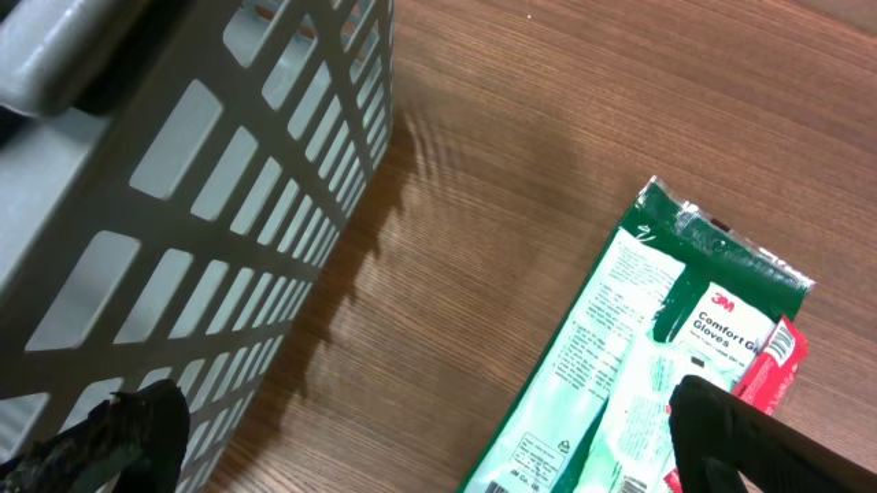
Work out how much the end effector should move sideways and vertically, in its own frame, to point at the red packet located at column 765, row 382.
21.5 cm to the right / 13.5 cm down
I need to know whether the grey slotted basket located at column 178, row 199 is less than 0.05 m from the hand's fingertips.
no
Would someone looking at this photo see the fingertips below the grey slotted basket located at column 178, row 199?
yes
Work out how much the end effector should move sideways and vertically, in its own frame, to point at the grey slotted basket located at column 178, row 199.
6.9 cm to the left / 3.2 cm up
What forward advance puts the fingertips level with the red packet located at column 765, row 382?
approx. 15.1 cm
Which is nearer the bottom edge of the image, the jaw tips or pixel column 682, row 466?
pixel column 682, row 466
